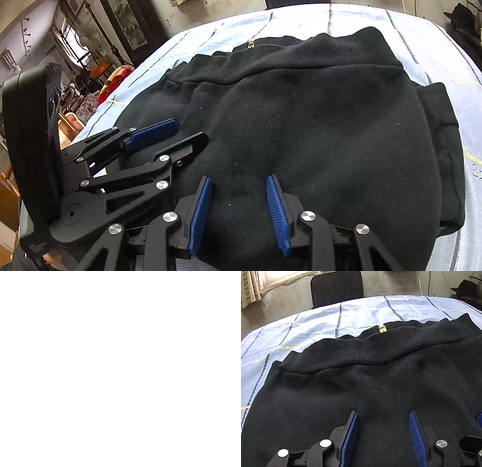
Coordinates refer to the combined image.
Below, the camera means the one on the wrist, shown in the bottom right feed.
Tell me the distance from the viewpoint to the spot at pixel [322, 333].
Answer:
~33.5 cm.
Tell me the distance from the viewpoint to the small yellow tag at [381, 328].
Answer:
~19.6 cm.
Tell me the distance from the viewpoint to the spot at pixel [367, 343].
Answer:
~17.6 cm.
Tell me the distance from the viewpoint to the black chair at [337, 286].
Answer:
~105.4 cm.
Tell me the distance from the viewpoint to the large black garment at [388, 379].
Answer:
~14.5 cm.
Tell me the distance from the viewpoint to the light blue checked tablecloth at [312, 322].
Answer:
~41.3 cm.
